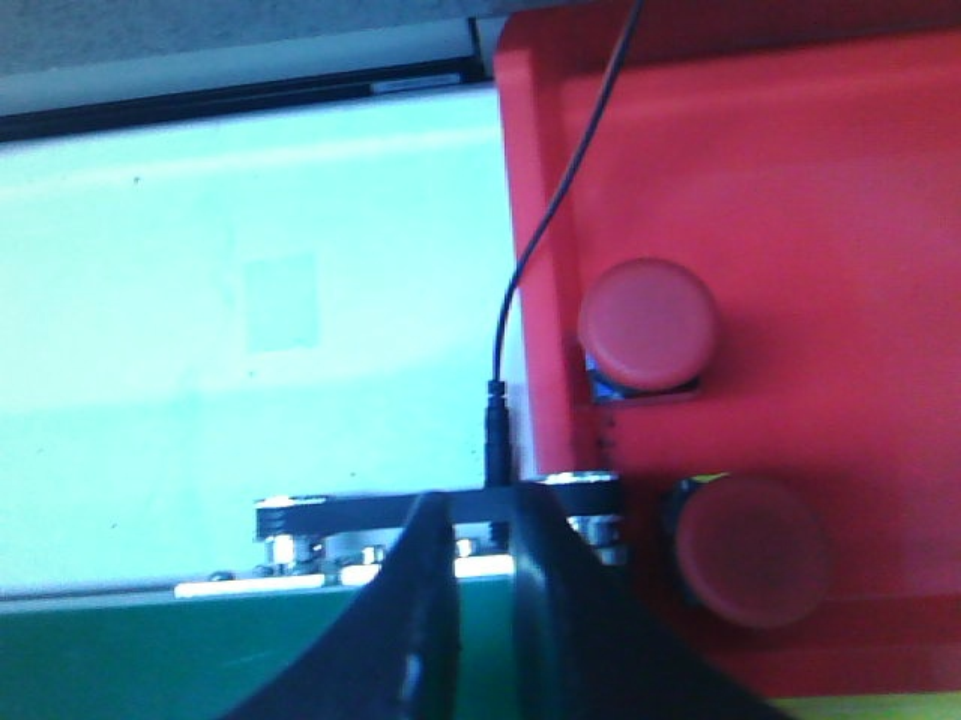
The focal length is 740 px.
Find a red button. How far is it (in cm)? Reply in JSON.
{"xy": [649, 314], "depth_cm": 20.5}
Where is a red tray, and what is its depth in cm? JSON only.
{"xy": [772, 153], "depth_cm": 29.0}
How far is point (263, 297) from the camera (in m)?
0.31
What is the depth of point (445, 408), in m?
0.28
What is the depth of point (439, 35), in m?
0.30
